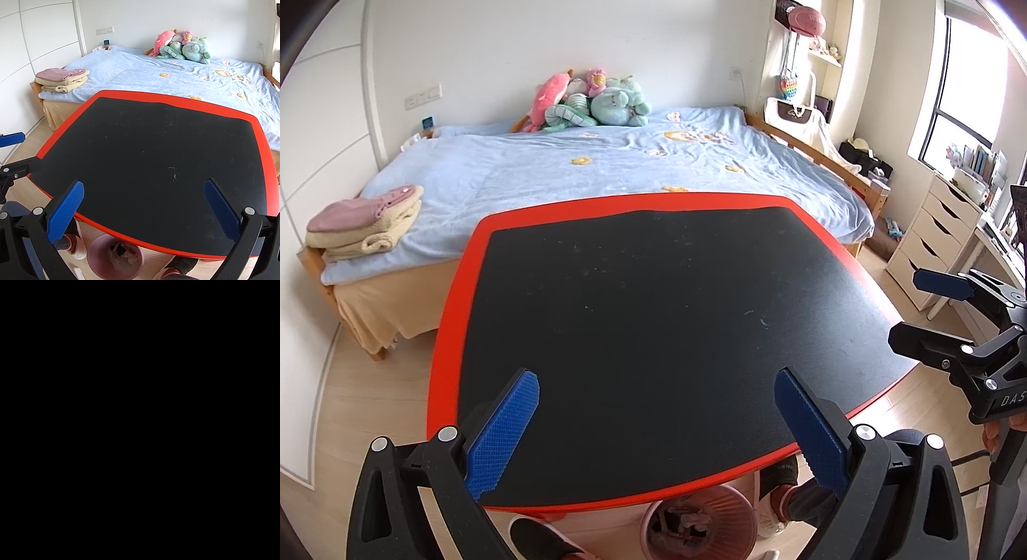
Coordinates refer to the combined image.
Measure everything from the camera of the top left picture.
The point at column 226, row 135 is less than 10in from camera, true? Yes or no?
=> No.
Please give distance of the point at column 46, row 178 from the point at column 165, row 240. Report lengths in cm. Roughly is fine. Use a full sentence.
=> The straight-line distance between the point at column 46, row 178 and the point at column 165, row 240 is 33cm.
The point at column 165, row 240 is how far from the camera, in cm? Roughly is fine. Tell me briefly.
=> The depth of the point at column 165, row 240 is 22cm.
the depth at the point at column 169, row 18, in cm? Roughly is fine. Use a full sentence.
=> Measured from the camera, the point at column 169, row 18 is 110cm away.
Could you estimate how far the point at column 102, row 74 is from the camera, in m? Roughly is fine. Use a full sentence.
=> The distance from the camera to the point at column 102, row 74 is 0.96m.
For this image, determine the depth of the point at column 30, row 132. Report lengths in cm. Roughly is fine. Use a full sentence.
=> Looking through the camera, the point at column 30, row 132 is about 126cm away.
